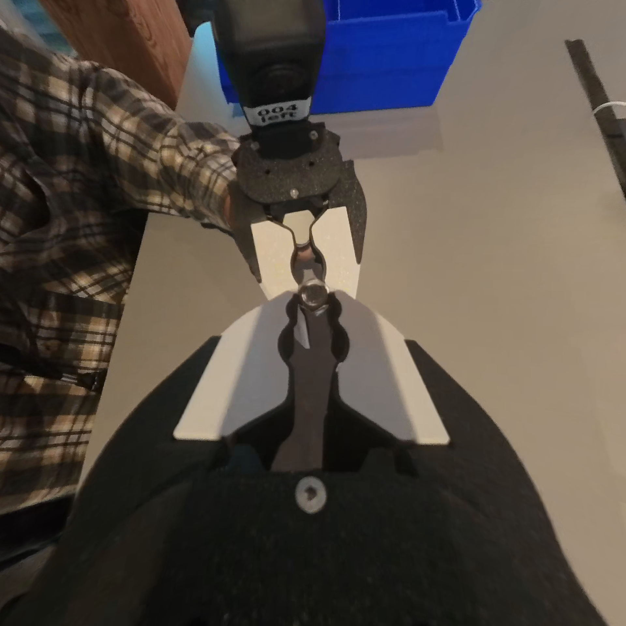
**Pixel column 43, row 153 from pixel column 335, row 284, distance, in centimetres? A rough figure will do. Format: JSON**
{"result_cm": 35}

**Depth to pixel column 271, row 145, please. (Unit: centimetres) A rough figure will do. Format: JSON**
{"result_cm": 18}

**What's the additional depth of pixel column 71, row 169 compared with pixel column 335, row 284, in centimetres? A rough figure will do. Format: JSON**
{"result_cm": 13}

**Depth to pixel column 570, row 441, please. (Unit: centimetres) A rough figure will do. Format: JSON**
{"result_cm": 24}

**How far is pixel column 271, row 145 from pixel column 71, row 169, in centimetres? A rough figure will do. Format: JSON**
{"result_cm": 29}

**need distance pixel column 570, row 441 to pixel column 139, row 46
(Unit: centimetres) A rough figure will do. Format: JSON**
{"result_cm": 89}

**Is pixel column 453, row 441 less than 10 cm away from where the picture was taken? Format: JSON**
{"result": true}

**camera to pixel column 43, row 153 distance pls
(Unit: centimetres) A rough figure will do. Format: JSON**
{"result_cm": 28}

